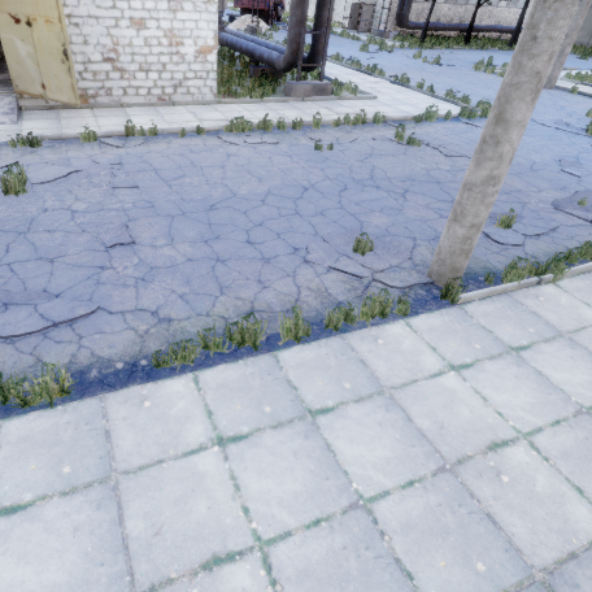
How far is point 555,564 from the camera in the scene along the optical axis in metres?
3.59

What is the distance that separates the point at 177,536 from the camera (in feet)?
10.7

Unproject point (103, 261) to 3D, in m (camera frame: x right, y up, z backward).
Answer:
(-3.02, 0.54, -6.21)

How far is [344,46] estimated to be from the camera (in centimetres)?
3185

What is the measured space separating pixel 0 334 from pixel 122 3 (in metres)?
12.0

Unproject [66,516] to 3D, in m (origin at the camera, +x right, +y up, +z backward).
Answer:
(-1.91, -1.84, -3.25)

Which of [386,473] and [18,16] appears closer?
[386,473]

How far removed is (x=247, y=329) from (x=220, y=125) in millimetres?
9155

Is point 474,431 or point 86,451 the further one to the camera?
point 474,431

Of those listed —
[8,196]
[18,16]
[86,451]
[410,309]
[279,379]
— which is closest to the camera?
[86,451]

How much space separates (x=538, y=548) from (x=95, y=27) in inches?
614

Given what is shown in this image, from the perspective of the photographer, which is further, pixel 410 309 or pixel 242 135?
pixel 242 135

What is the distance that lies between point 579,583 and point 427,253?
5059 millimetres

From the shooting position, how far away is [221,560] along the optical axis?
3.19 m

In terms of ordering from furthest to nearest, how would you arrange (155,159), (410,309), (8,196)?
1. (155,159)
2. (8,196)
3. (410,309)

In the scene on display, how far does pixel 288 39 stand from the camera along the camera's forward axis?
15.5 meters

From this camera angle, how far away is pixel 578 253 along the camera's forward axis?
7732 mm

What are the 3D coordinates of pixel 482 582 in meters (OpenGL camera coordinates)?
(1.44, -2.25, -3.38)

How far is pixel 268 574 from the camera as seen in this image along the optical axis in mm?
3165

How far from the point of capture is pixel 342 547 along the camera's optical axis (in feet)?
11.2

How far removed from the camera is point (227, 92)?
620 inches

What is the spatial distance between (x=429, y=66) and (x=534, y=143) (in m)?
15.1

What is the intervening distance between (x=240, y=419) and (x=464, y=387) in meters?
2.65
